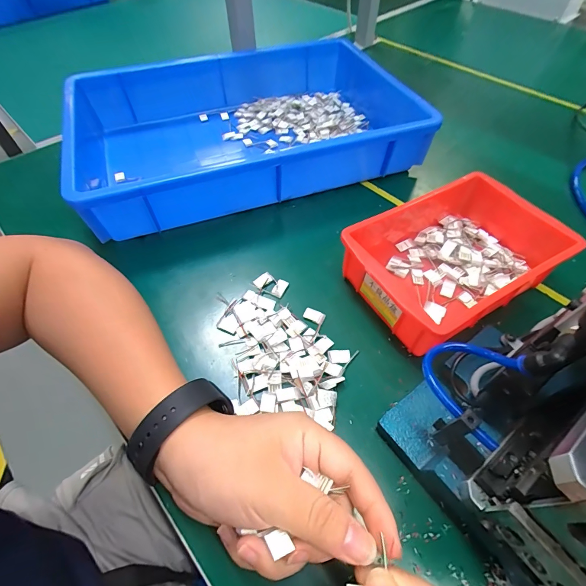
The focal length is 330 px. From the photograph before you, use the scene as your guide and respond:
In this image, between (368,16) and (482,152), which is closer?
(482,152)

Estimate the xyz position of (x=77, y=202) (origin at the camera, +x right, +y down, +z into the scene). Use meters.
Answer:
(-0.196, -0.082, 0.300)

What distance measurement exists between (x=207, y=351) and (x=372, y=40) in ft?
2.346

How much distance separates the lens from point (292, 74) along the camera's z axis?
20.48 inches

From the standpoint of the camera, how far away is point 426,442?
249mm

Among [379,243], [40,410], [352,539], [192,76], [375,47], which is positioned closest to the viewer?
[352,539]

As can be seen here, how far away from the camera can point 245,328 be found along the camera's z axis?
0.314 m

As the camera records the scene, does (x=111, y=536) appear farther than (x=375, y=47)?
No

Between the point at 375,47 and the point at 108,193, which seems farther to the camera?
the point at 375,47

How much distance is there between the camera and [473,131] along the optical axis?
0.505 meters

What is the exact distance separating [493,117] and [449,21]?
54.0 centimetres

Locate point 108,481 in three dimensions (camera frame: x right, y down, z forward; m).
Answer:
(-0.223, 0.229, 0.400)

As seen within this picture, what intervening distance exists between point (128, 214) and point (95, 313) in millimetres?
133

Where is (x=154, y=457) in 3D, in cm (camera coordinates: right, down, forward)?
(-8.5, 10.2, 20.4)

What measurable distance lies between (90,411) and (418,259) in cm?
94.4

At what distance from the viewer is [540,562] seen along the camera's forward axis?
0.177 m

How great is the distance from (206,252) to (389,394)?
24.5 centimetres

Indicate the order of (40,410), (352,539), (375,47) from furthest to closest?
(40,410) > (375,47) > (352,539)

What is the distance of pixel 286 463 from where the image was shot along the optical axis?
19.0cm

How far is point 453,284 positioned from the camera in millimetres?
341

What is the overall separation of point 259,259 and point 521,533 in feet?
0.975

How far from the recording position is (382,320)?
0.325m

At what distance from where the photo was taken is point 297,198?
1.383 feet
